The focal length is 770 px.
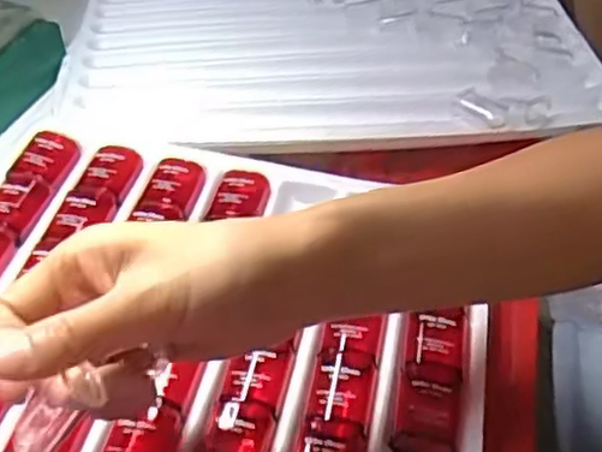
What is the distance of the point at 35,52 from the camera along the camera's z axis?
59.5cm

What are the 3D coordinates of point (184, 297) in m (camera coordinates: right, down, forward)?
(-0.040, 0.025, 0.263)

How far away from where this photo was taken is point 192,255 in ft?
0.900

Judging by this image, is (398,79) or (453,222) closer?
(453,222)

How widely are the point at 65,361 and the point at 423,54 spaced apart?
416mm

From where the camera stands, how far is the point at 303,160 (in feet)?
1.805

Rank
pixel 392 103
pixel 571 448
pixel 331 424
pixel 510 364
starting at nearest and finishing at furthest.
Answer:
pixel 331 424, pixel 510 364, pixel 571 448, pixel 392 103

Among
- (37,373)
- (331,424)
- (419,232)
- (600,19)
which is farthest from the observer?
(600,19)

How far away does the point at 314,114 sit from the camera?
53.6 centimetres

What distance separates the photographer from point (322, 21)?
62.6 centimetres

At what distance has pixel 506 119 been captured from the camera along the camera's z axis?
525 millimetres

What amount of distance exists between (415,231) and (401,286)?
27 millimetres

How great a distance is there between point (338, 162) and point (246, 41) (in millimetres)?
129

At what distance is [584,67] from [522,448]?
0.311m

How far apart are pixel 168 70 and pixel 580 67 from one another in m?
0.304

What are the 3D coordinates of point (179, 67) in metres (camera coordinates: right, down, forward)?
(-0.089, -0.116, 0.568)

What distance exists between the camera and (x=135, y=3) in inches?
25.53

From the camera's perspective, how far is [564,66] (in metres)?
0.577

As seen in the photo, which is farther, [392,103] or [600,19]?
[600,19]

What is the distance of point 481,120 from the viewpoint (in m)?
0.532

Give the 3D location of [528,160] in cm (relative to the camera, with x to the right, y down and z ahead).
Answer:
(10.4, -3.0, 35.5)

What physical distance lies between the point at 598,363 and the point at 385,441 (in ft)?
0.668
